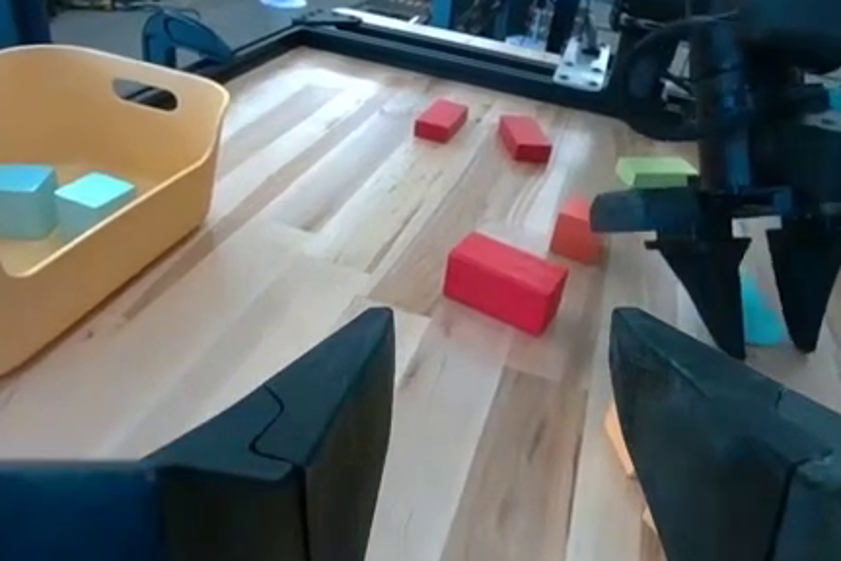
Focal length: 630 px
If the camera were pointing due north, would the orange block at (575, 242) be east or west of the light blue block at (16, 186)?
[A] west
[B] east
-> B
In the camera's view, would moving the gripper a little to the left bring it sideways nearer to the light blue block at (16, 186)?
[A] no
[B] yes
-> B
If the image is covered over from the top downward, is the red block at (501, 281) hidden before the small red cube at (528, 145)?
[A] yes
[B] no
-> B
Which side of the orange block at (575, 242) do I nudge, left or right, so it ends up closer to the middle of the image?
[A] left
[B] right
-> B
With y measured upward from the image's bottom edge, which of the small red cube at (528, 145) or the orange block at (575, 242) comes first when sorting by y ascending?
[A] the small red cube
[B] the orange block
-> B
